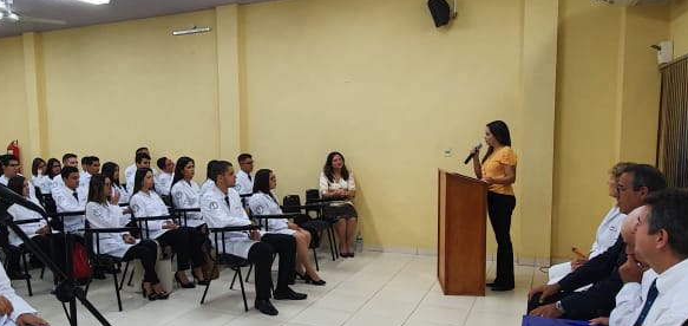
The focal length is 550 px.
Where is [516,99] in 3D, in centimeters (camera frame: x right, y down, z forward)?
(176, -65, 600)

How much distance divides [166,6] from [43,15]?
1.85 meters

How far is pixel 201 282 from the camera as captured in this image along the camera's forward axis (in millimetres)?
5206

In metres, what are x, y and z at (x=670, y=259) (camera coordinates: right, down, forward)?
(1.05, 0.32, 1.89)

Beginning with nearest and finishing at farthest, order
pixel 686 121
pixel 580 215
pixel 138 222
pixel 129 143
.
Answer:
pixel 686 121 < pixel 138 222 < pixel 580 215 < pixel 129 143

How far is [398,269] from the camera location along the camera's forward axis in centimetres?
579

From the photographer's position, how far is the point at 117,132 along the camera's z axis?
7895 millimetres

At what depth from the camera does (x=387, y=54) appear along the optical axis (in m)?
6.42

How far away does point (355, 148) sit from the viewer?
6651mm

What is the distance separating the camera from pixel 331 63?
666 centimetres

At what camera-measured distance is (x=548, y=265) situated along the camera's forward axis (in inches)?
235

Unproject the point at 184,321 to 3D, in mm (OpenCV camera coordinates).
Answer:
(-1255, 1240, 4097)

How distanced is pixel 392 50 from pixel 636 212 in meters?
4.62

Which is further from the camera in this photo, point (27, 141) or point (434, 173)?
point (27, 141)

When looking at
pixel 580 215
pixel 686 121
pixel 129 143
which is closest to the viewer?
pixel 686 121

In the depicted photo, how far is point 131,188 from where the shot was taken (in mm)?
7142

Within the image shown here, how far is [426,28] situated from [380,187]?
1.85 m

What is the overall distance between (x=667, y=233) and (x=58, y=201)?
209 inches

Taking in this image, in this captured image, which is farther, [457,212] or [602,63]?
[602,63]

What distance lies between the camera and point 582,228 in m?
5.89

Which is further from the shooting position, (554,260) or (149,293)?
(554,260)

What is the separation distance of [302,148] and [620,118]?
135 inches

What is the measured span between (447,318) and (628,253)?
84.6 inches
